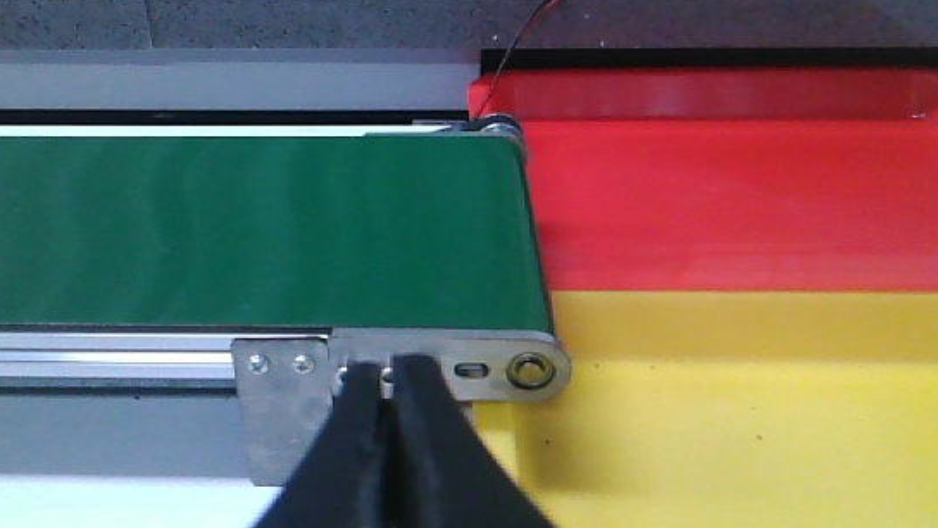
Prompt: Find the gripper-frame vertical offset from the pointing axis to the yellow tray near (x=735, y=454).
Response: down 5.1 inches

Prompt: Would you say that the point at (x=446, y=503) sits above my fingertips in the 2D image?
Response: no

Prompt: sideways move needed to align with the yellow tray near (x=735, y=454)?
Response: right 5.0 inches

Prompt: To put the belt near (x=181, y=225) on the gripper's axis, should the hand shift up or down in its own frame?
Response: down

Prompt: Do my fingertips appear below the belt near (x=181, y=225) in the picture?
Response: yes

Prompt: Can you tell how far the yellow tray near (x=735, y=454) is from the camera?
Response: about 12.5 inches

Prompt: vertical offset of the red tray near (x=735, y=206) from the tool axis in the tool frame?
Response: down 3.9 inches

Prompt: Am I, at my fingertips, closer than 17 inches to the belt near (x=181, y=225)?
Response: yes

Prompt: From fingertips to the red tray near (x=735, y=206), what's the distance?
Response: about 15.7 inches

